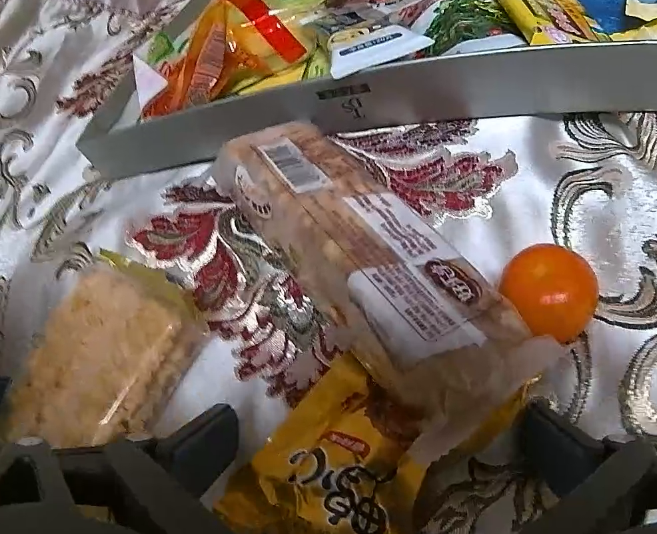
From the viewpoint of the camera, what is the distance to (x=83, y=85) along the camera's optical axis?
42.9 cm

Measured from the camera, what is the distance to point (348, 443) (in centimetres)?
14.1

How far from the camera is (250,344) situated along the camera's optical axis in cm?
18.9

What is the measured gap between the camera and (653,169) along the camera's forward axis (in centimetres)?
16.7

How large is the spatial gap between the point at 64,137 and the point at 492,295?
33.4 centimetres

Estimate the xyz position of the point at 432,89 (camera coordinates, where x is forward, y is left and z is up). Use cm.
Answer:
(19.8, -4.2, 7.5)

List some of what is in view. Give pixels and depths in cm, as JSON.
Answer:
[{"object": "small orange fruit", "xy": [550, 290], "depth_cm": 14.2}, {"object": "long nut bar", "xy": [367, 262], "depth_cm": 14.5}, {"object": "yellow snack packet", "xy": [334, 475], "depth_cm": 13.5}]

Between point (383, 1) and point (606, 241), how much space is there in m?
0.189

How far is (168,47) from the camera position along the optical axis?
315mm

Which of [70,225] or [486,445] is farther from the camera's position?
[70,225]

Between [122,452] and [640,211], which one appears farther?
[640,211]

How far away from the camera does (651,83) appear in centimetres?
16.2

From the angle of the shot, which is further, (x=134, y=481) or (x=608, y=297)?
(x=608, y=297)

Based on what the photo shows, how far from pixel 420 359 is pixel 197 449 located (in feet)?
0.201

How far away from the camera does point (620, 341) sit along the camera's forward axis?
5.40 inches

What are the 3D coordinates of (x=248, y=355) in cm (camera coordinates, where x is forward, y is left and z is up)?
(18.7, 3.1, -3.3)

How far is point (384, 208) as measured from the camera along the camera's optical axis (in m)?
0.161

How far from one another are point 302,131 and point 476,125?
7.4 cm
